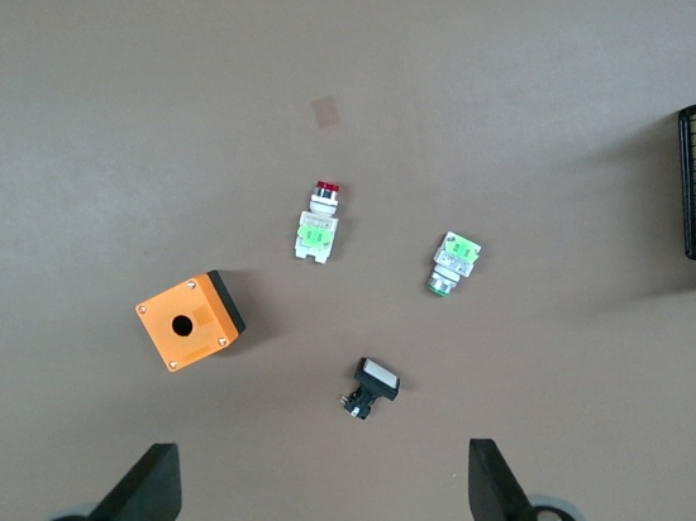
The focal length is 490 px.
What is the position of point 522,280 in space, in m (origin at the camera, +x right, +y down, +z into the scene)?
(0.189, 0.021, 0.528)

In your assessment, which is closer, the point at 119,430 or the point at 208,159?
the point at 208,159

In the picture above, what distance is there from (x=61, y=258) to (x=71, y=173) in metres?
0.10

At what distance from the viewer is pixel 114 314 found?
56.3 cm

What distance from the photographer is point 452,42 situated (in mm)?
502

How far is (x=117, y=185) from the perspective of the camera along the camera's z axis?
54.3cm

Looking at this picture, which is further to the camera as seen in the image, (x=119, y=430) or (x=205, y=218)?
(x=119, y=430)

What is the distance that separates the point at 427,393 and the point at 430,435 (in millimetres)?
51

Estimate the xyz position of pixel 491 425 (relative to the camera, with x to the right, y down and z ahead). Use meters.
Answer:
(0.164, 0.188, 0.552)

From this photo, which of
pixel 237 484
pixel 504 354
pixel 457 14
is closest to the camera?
pixel 457 14

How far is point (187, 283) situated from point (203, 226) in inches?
3.22

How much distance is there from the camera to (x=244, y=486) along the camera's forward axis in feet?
1.91

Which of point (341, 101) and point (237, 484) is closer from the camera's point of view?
point (341, 101)

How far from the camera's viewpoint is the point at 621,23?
1.604 feet

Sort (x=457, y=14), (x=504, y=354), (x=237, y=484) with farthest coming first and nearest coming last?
(x=237, y=484)
(x=504, y=354)
(x=457, y=14)

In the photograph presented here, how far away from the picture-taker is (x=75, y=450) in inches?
23.18

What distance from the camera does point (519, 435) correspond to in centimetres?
55.1

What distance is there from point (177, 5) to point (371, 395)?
0.46m

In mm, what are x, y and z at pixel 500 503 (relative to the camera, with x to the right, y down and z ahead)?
(36, 58, 114)

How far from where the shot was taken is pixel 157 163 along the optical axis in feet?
1.76

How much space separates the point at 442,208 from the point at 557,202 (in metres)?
0.12

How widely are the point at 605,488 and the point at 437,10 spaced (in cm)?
56.2

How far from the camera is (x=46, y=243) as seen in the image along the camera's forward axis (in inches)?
21.93
